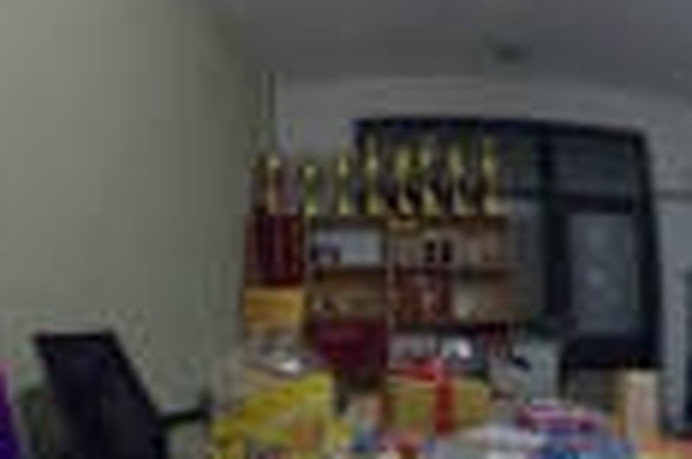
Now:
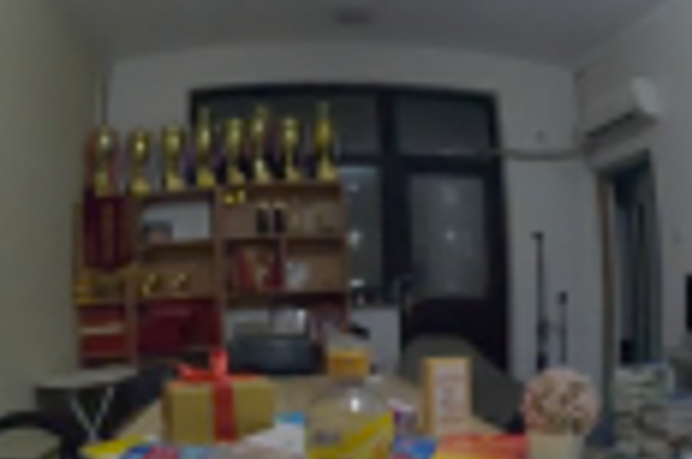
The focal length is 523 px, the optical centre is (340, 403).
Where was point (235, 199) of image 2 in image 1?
[405, 227]
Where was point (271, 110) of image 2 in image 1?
[437, 141]
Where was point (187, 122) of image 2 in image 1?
[355, 150]
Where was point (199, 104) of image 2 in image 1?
[366, 133]
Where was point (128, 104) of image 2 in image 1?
[295, 129]
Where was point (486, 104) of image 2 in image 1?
[636, 143]
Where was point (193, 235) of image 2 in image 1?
[363, 259]
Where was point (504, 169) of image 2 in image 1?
[655, 209]
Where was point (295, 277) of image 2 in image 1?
[461, 306]
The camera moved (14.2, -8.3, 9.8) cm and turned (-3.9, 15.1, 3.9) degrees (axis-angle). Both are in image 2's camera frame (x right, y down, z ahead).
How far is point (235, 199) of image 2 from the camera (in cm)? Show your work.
Same point in image 1: (405, 227)
Lens distortion: too large to triangulate
Depth ≈ 318.0 cm
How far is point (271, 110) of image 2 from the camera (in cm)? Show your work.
Same point in image 1: (437, 141)
Lens distortion: too large to triangulate
Depth ≈ 330.6 cm
